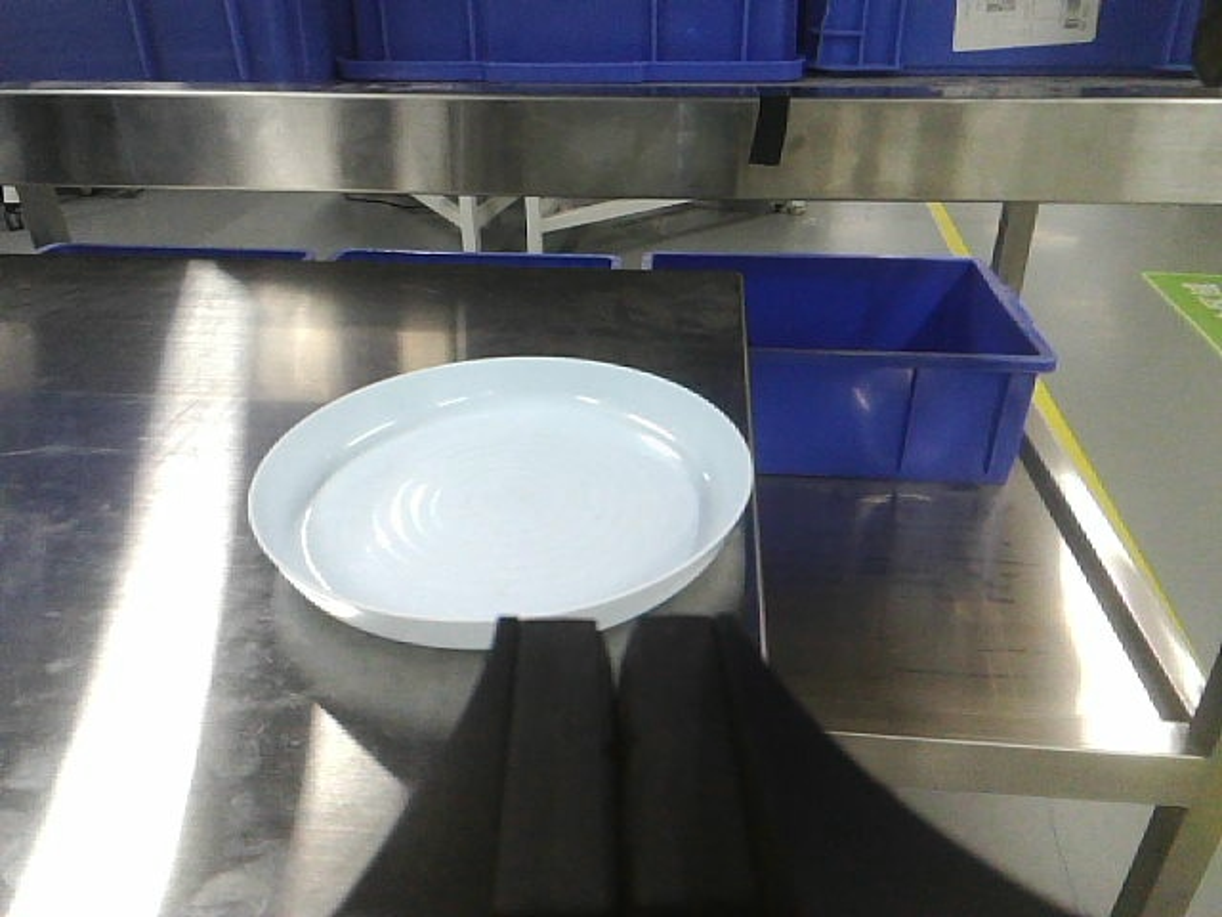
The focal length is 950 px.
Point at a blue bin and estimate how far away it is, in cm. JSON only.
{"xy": [898, 367], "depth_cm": 103.6}
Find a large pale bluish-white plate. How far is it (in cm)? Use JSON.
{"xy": [451, 497], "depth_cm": 36.7}
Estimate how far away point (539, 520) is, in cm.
35.3
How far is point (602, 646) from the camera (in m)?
0.108
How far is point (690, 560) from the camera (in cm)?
30.0
